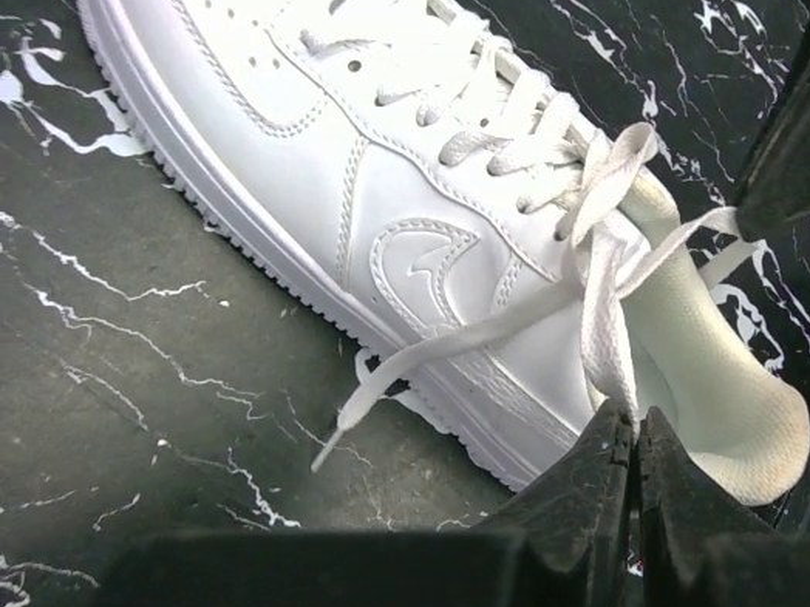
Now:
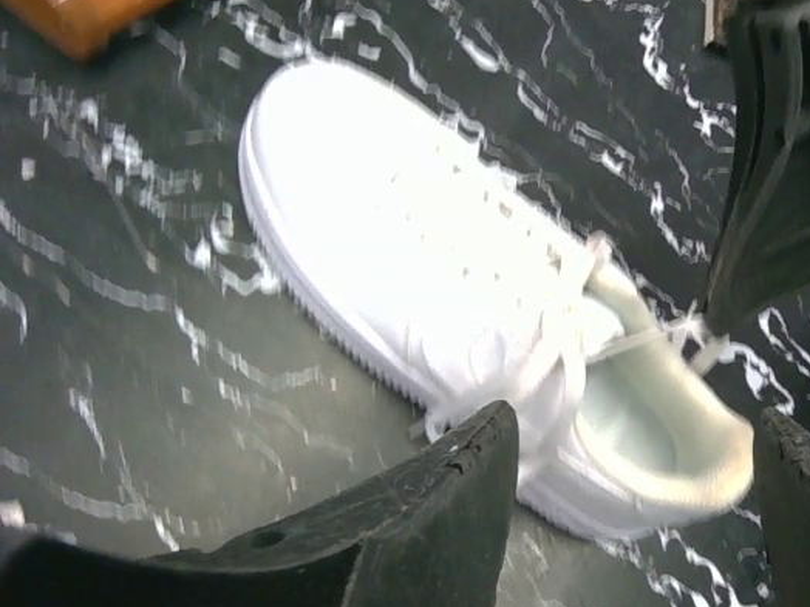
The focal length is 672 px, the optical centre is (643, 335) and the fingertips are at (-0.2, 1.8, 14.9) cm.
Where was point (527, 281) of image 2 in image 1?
[538, 179]
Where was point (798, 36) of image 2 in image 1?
out of view
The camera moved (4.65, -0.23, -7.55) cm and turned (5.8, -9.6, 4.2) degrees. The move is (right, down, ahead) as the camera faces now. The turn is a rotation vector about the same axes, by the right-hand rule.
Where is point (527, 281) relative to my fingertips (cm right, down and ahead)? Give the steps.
In image 1: (538, 179)
Lens distortion: small
With the camera's turn undone = (538, 179) rotated by (-5.8, 9.6, -4.2) degrees = (644, 255)
Parallax in x = 644 - 527 = 117 px
Pixels from centre = 644 - 643 = 1 px
Depth = (focal length * move right - pixels from centre * move ahead) / parallax = (672 * 4.65 - 1 * (-7.55)) / 117 = (3124.8 - (-7.55)) / 117 = 3132.35 / 117 = 26.8 cm
Right of the camera = (x - centre x) * depth / focal length = (527 - 643) * 26.8 / 672 = -4.6 cm
Down from the camera = (y - centre y) * depth / focal length = (281 - 335) * 26.8 / 672 = -2.2 cm
Offset = (right, down, depth) - fingertips = (-4.6, -2.2, 26.8) - (-0.2, 1.8, 14.9) = (-4.4, -4.0, 11.9) cm
Between the fingers? no
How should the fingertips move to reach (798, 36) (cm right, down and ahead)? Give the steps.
In image 1: out of view, so can't triangulate
Estimated depth ~ 21.5 cm
Right of the camera = (x - centre x) * depth / focal length = (798 - 643) * 21.5 / 672 = 5.0 cm
Down from the camera = (y - centre y) * depth / focal length = (36 - 335) * 21.5 / 672 = -9.6 cm
Offset = (right, down, depth) - fingertips = (5.0, -9.6, 21.5) - (-0.2, 1.8, 14.9) = (5.2, -11.4, 6.6) cm
Between the fingers? no
